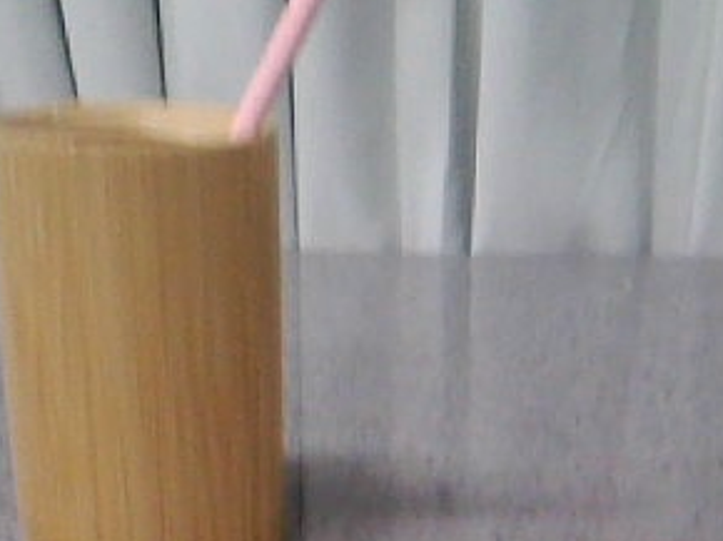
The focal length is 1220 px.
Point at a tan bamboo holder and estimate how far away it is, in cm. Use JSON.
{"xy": [130, 220], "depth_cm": 31.6}
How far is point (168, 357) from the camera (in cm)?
33.3
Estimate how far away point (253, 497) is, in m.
0.366
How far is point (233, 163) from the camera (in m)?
0.325
